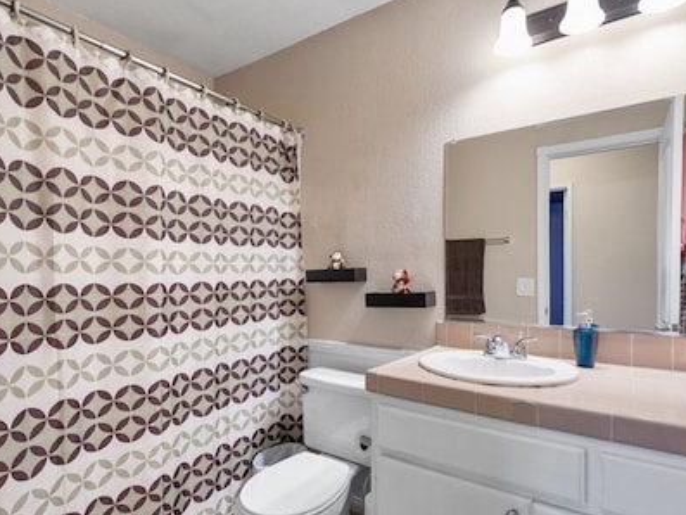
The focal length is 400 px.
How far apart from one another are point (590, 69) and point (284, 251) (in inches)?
61.5

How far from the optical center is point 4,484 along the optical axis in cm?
122

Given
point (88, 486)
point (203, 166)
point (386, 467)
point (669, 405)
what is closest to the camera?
point (669, 405)

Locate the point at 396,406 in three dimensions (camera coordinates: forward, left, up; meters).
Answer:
(1.17, -0.17, -0.45)

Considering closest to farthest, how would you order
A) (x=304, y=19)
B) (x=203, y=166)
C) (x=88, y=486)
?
(x=88, y=486)
(x=203, y=166)
(x=304, y=19)

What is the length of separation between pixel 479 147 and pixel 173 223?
1290mm

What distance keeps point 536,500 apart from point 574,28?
153 cm

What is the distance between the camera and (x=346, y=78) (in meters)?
2.10

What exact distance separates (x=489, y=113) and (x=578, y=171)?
0.44 metres

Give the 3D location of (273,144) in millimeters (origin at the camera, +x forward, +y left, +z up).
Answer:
(2128, 336, 573)

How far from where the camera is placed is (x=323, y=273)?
205cm

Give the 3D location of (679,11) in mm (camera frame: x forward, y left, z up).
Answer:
(1265, -1120, 809)

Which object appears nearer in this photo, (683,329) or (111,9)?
(683,329)

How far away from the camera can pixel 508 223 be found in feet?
5.23

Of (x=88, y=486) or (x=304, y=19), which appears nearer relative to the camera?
(x=88, y=486)

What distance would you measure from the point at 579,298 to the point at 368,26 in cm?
161

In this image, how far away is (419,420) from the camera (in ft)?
3.67

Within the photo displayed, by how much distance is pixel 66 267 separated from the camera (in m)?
1.38

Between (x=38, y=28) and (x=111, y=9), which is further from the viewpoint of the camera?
(x=111, y=9)

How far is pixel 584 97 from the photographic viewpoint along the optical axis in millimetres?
1432

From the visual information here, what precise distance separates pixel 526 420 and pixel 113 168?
156cm

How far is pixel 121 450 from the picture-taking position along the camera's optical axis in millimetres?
1494

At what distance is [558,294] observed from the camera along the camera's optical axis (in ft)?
4.80
